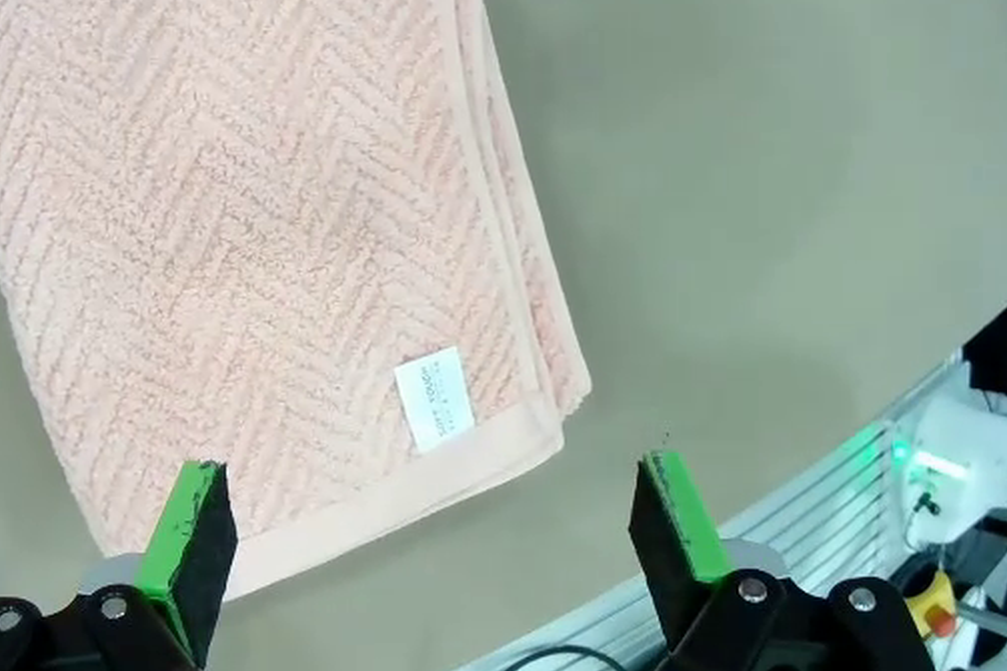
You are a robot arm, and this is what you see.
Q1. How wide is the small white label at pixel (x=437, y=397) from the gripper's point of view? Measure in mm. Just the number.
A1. 26

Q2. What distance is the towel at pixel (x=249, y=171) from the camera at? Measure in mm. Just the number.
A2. 240

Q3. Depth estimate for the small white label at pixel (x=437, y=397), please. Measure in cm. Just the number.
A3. 27.5

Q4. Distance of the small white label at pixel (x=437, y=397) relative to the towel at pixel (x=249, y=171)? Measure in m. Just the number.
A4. 0.110

